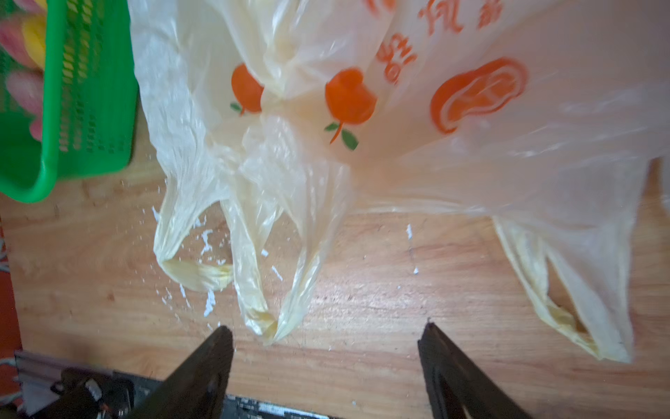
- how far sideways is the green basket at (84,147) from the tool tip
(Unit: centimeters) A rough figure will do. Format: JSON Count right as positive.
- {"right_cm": -28}
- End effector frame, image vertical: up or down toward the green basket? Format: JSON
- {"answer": "up"}
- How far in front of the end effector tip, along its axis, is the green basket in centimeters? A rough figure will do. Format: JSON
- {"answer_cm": 20}
